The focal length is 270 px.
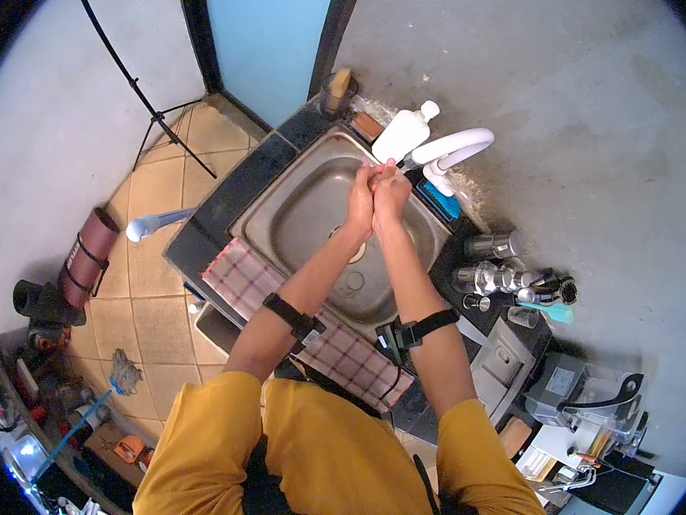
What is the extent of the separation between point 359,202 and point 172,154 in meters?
1.425

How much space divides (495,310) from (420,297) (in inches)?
20.75

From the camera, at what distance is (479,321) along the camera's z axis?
70.2 cm

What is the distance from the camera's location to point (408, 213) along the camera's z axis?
2.349 ft

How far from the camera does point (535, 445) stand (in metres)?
0.683

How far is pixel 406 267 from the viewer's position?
380mm

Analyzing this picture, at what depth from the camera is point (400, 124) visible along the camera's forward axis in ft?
1.663

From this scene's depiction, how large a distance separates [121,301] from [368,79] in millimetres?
1780

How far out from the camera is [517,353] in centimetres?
76.0

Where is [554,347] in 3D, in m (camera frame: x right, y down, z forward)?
(0.854, 0.365, 0.771)

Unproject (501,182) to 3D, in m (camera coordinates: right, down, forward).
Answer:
(0.354, -0.169, 0.500)

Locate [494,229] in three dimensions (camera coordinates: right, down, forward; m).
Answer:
(0.423, -0.081, 0.653)

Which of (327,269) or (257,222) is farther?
(257,222)

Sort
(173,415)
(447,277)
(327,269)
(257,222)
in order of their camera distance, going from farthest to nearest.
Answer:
(447,277) > (257,222) > (327,269) > (173,415)

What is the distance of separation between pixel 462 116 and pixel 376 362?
0.595 metres

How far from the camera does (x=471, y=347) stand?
70.4cm

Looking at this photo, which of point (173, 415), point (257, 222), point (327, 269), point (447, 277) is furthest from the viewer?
point (447, 277)

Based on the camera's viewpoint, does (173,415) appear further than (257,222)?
No

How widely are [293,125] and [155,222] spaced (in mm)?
447

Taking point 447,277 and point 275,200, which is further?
point 447,277

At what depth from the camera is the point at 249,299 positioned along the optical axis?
1.826 ft

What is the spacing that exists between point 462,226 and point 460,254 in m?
0.089

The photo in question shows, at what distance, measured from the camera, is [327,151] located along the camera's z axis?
0.634 metres
